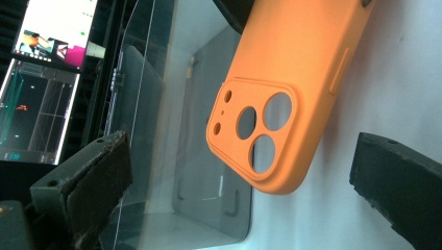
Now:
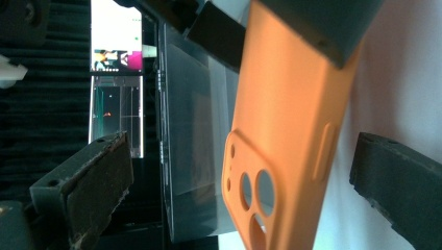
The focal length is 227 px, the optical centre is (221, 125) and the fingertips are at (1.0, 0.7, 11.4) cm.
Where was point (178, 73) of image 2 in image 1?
[135, 77]
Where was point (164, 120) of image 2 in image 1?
[109, 122]
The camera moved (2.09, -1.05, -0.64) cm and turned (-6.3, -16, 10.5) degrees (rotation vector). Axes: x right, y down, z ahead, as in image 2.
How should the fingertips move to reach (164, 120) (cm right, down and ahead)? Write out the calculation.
Match in image 1: (109, 122)
Lens distortion: small
Corrected for the turn = (109, 122) rotated by (6.3, 16, -10.5) degrees = (178, 112)
Disparity in x = 178 − 164 = 14 px
Pixels from centre = 178 − 221 = -43 px
Depth = (focal length × move right − pixels from centre × move ahead) ÷ disparity = (227 × 2.09 − (-43) × (-0.64)) ÷ 14 = (474.43 − 27.52) ÷ 14 = 446.91 ÷ 14 = 31.9 cm
Right of the camera = (x − centre x) × depth ÷ focal length = (164 − 221) × 31.9 ÷ 227 = -8.0 cm
Down from the camera = (y − centre y) × depth ÷ focal length = (120 − 125) × 31.9 ÷ 227 = -0.7 cm
Offset = (right, down, depth) − fingertips = (-8.0, -0.7, 31.9) − (1.0, 0.7, 11.4) = (-9.0, -1.4, 20.5) cm
If I closed now, would that point be between the fingertips? no
